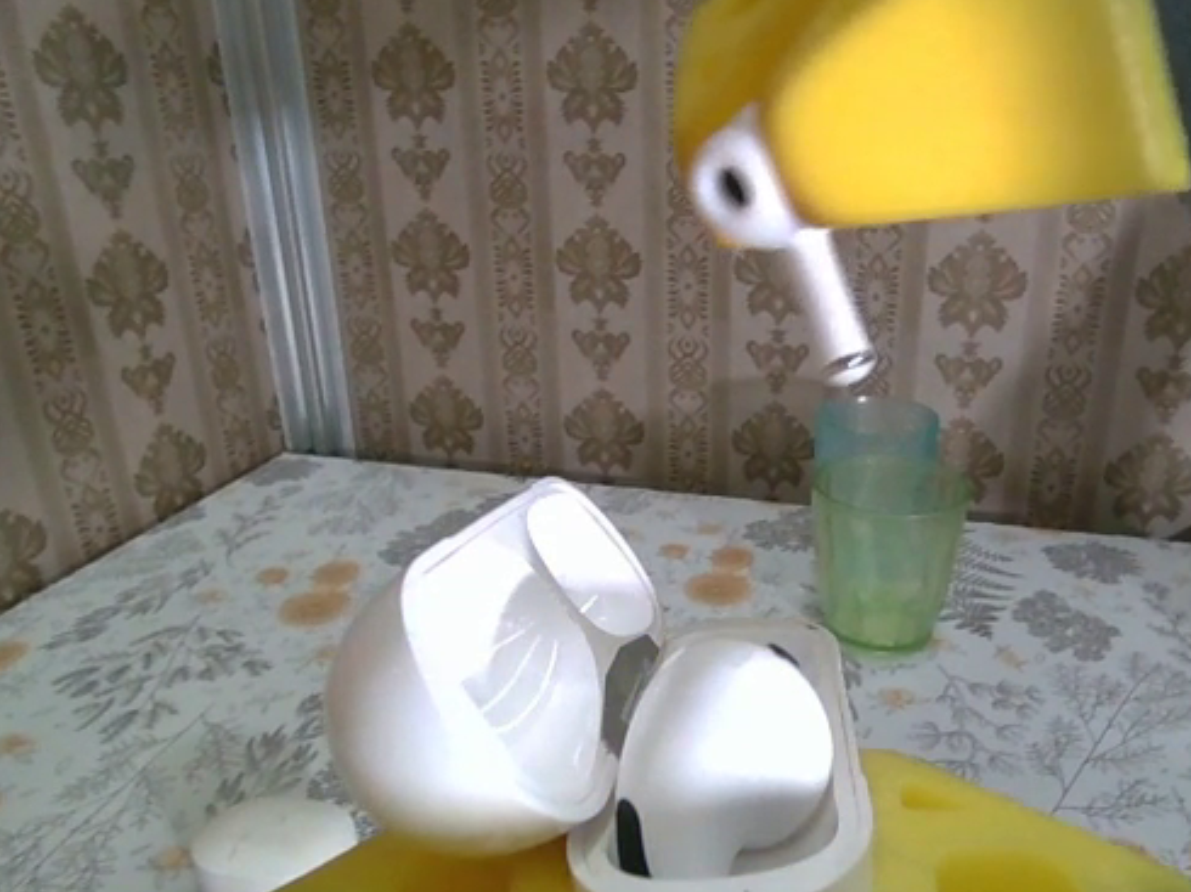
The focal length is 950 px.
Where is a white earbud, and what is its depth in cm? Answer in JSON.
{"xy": [725, 759], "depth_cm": 6.4}
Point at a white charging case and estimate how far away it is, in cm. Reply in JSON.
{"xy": [472, 737], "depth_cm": 5.7}
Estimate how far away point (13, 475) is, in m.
0.562
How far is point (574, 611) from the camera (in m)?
0.080
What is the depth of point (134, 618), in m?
0.542
